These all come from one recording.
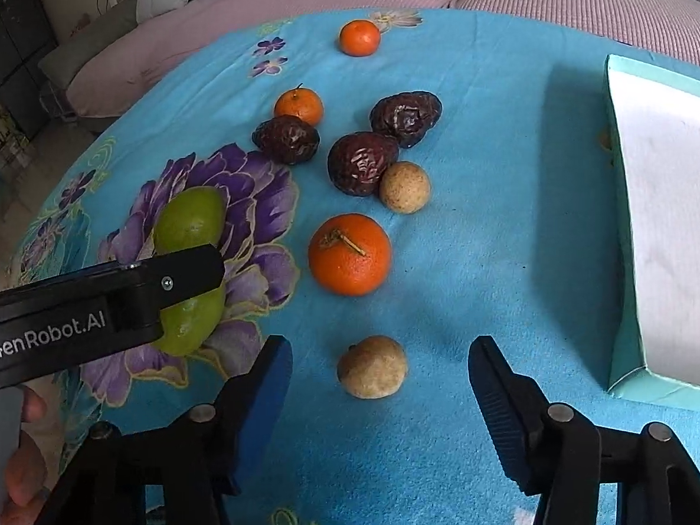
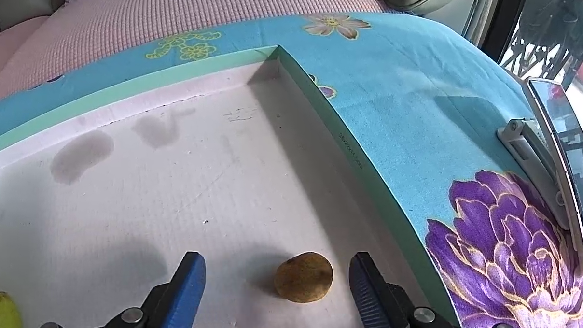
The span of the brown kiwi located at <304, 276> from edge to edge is 3 cm.
